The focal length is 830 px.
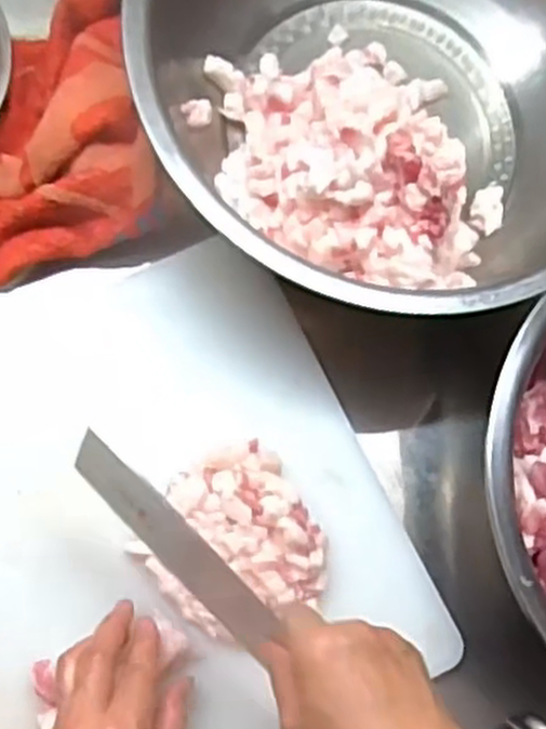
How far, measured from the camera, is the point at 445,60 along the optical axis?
0.69m

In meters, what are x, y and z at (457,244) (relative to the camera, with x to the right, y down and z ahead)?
(0.127, -0.076, 0.609)

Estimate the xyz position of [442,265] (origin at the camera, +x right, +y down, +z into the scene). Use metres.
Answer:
(0.115, -0.061, 0.595)

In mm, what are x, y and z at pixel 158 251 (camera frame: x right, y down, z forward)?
(-82, -74, 617)

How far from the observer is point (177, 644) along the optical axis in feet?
1.61

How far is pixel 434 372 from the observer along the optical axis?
0.74 metres

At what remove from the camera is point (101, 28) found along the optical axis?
0.62m

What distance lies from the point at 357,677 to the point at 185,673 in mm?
153

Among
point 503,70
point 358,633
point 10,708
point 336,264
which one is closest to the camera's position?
point 358,633

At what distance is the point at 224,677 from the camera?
1.624ft

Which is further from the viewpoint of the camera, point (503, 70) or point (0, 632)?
point (503, 70)

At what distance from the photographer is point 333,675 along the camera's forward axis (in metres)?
0.38

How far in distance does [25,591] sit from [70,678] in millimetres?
80

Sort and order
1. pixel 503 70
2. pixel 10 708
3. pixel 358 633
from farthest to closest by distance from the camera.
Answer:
pixel 503 70 > pixel 10 708 > pixel 358 633

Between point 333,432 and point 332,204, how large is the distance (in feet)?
0.47

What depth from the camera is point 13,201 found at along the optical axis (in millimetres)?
569

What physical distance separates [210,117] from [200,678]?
38.1cm

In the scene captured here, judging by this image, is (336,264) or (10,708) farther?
(336,264)

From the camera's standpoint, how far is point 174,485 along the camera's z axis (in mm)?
529

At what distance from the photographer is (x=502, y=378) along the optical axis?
511 millimetres

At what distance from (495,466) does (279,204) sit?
225mm

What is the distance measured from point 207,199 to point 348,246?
0.10 m

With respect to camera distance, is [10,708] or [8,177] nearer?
[10,708]
